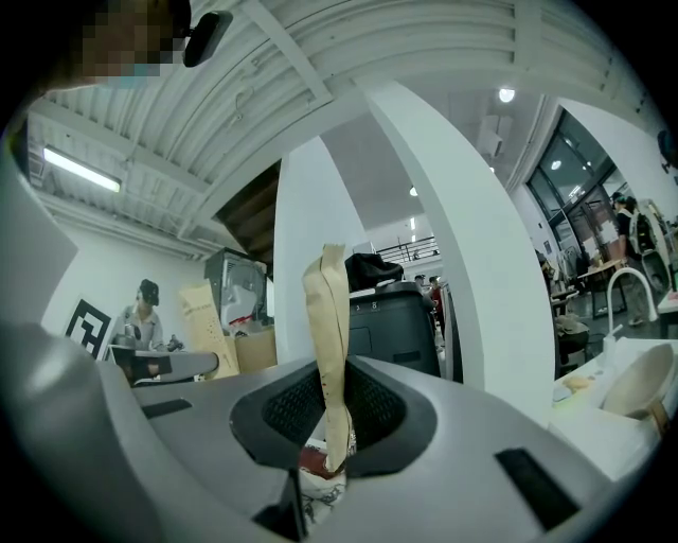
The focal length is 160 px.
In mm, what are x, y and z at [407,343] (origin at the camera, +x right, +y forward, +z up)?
(290, 621, -289)

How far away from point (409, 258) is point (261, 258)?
16.751 ft

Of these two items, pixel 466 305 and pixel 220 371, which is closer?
pixel 220 371

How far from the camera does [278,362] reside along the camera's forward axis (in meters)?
0.763

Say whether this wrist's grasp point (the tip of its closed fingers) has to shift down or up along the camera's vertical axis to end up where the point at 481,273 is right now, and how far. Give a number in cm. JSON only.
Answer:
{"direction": "up", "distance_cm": 5.8}

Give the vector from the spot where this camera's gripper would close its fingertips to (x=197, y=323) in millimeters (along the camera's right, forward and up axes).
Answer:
(-183, 62, -13)

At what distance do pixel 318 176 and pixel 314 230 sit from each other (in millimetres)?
851

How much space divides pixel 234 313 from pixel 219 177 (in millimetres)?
1385

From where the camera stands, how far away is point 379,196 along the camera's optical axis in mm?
5079

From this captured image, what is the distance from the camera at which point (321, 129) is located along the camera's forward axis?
40.74 inches

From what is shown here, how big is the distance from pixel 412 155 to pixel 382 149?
14.527 feet

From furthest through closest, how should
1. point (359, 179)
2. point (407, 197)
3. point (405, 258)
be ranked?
point (405, 258), point (407, 197), point (359, 179)

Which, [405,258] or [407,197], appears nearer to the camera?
[407,197]

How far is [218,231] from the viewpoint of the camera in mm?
2015

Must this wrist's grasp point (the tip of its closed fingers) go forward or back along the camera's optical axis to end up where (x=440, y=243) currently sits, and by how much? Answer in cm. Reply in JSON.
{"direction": "forward", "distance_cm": 40.4}

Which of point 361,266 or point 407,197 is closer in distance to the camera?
point 361,266

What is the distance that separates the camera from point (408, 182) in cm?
454.2

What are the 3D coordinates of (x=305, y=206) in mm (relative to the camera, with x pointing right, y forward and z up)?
(-275, 1235, 564)

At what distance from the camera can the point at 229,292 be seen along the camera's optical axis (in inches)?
52.36

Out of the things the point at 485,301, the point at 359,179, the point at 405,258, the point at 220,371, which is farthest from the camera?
the point at 405,258

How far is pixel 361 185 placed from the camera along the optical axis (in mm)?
4666

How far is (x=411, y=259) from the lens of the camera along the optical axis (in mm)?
5709

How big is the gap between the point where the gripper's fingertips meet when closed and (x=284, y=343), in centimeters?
77.7

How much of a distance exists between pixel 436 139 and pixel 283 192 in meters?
0.995

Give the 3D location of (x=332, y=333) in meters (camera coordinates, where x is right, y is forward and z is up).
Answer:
(-0.004, 0.083, -0.031)

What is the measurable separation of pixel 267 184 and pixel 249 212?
0.515 metres

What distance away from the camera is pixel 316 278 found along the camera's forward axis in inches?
3.36
